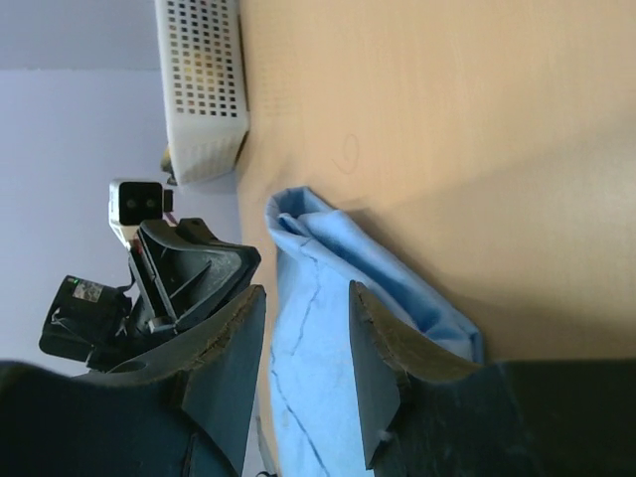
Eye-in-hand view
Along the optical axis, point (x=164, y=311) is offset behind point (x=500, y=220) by 20.1 cm.
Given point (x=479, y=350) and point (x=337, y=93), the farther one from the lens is point (x=337, y=93).
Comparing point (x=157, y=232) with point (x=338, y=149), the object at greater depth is point (x=157, y=232).
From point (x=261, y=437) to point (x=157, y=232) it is 58.0 cm.
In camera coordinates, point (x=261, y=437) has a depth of 75.8 cm.
